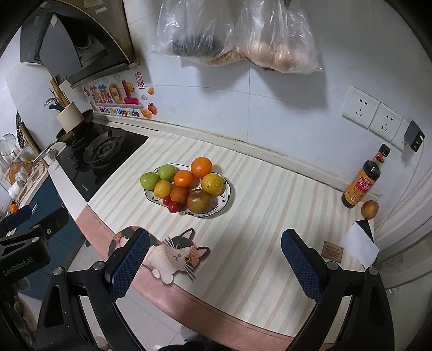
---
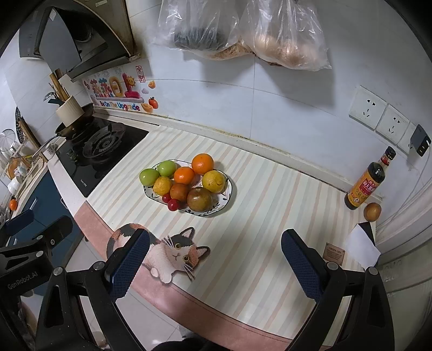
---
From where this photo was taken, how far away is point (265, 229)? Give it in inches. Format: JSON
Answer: {"value_in": 16.2}
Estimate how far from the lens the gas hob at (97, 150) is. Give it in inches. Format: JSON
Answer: {"value_in": 24.6}
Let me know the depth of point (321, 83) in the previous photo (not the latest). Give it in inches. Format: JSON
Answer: {"value_in": 11.4}
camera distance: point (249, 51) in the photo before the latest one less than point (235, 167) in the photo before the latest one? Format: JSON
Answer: {"value": true}
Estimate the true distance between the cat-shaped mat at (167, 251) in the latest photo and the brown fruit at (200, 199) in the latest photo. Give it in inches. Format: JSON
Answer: {"value_in": 6.3}
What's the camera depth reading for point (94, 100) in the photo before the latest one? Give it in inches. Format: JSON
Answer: {"value_in": 33.4}
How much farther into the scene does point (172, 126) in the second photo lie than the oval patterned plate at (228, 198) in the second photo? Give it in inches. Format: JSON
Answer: {"value_in": 9.7}
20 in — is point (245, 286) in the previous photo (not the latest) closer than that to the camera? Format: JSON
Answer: {"value": true}
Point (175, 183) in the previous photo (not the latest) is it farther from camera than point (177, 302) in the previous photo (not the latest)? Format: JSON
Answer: {"value": true}
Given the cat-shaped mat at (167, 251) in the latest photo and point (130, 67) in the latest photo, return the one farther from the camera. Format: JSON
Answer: {"value": "point (130, 67) in the latest photo"}
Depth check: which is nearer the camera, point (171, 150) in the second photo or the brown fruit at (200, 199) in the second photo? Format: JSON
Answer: {"value": "brown fruit at (200, 199) in the second photo"}
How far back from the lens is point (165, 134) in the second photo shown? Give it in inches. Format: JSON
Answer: {"value_in": 26.5}
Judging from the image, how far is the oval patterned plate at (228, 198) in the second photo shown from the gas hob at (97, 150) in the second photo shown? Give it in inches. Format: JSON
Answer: {"value_in": 25.0}
